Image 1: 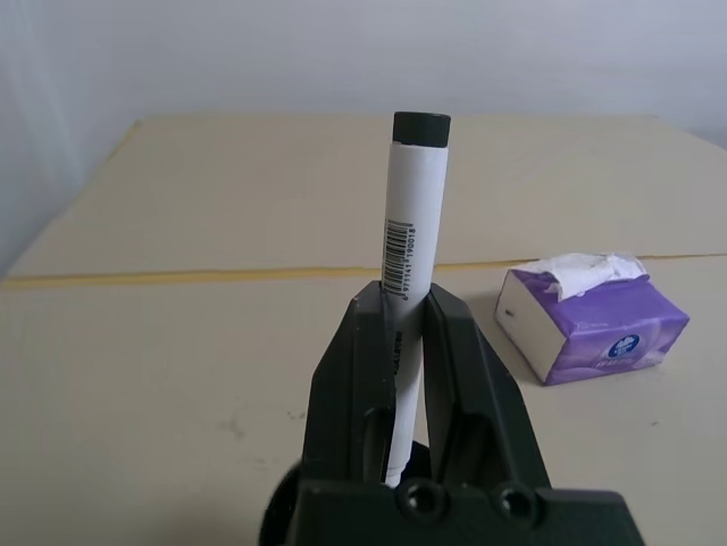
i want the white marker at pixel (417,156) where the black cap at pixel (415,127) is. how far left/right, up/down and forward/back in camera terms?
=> 0.1 cm left, 0.6 cm up, 0.1 cm back
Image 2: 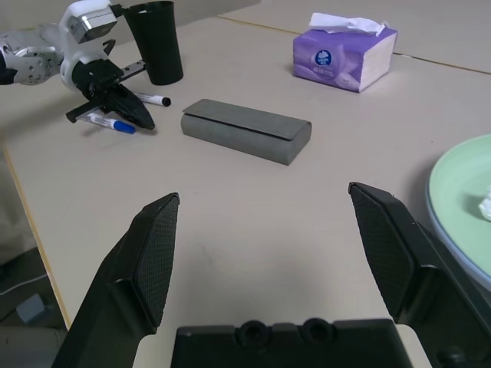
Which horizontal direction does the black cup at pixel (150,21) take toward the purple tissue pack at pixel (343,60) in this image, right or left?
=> Right
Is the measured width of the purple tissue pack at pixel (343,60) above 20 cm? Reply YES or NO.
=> NO
